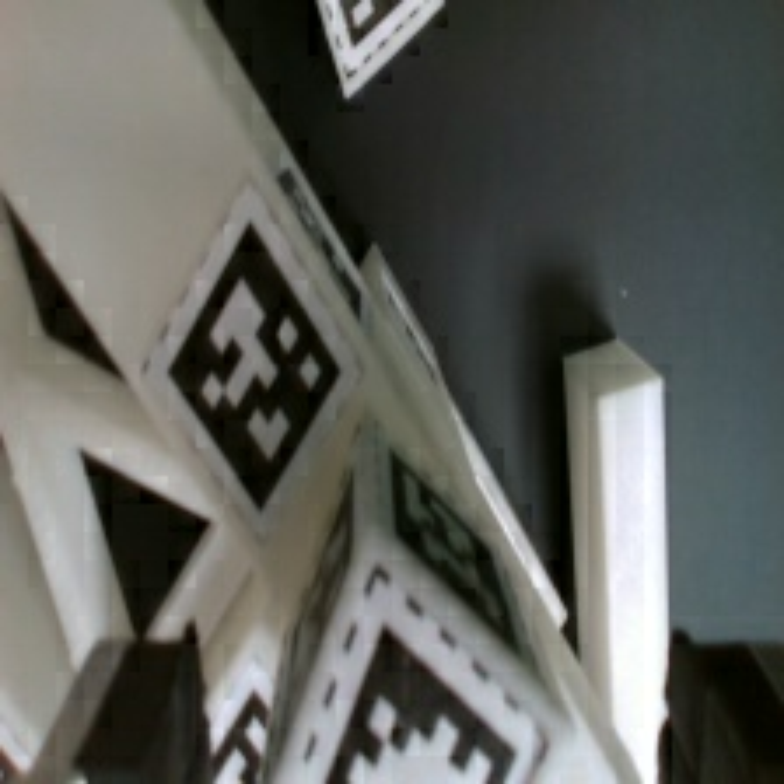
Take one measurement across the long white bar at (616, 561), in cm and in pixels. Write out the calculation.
Physical size ≈ 3.3 cm
Edge pixels: (574, 563), (665, 560)
Apparent size = √((665 - 574)² + (563 - 560)²) = 91 px
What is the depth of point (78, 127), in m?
0.086
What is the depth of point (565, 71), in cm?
18.7
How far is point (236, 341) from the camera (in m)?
0.091
